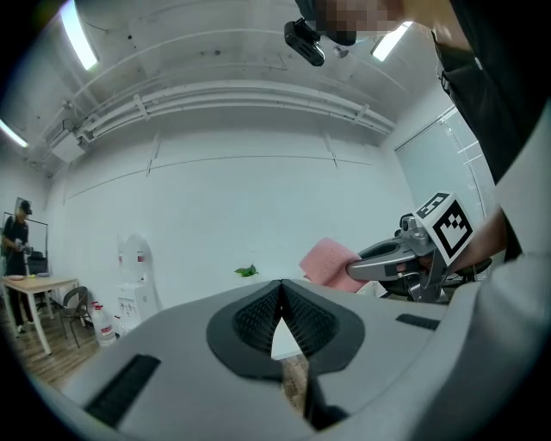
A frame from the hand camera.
the cloth near (327, 263) depth (from camera):
19 cm.
point-to-point distance the spot at (341, 105)–the cloth near (327, 263):
228 cm.
Distance (the spot at (282, 250), the spot at (223, 261)):
61 cm.
